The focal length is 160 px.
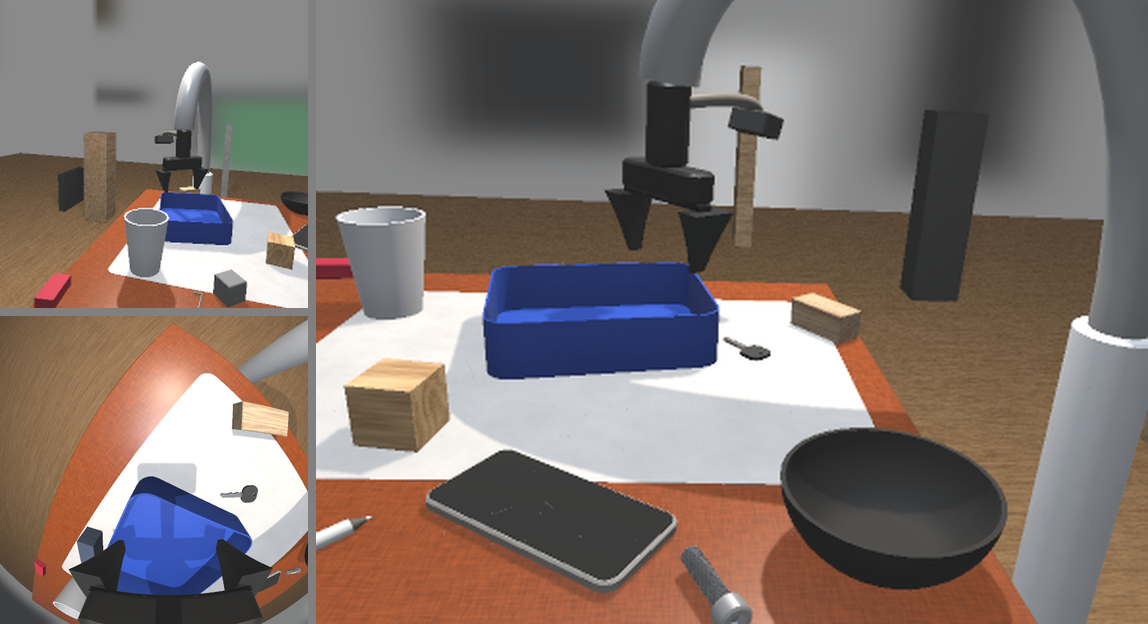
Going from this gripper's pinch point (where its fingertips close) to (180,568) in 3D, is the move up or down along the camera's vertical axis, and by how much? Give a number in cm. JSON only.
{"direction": "down", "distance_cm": 10.1}

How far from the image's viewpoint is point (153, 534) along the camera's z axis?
0.740 ft

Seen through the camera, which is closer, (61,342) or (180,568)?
(180,568)

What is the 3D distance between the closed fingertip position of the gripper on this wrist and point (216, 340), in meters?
1.151

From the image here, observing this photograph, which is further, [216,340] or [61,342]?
[61,342]

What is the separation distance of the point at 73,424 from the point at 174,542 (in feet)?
3.419

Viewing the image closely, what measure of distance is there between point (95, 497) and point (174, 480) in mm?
118

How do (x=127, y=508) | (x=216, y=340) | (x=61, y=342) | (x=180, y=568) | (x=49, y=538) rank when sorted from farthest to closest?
(x=61, y=342)
(x=216, y=340)
(x=49, y=538)
(x=180, y=568)
(x=127, y=508)

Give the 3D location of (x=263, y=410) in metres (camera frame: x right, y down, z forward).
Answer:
(0.122, -0.067, 0.137)

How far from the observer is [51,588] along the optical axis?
0.357m

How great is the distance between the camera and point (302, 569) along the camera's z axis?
9.61 inches

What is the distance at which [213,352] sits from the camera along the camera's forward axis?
150mm

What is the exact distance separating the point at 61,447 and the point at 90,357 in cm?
67.7

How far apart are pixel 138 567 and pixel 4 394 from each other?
1.876 metres

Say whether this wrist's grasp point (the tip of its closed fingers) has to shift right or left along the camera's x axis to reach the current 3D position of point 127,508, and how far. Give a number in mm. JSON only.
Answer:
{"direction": "left", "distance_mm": 54}

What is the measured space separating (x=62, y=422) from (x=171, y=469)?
42.79 inches

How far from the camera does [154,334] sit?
751 millimetres

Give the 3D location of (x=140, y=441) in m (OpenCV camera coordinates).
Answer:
(-0.017, -0.035, 0.193)

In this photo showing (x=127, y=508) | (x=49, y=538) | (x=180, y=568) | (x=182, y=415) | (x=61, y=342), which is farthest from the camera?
(x=61, y=342)

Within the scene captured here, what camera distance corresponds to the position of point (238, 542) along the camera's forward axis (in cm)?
19.1

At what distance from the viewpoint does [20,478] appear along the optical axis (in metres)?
1.157

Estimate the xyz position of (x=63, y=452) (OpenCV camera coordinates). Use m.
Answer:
(-0.670, -0.129, 1.032)

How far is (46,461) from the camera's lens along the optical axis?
1069 mm

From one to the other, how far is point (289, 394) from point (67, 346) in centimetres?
167.8

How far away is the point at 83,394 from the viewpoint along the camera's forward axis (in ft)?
2.969

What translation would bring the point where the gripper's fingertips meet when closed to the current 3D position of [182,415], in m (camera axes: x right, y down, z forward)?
(0.017, -0.144, 0.031)

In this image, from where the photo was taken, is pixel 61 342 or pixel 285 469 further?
pixel 61 342
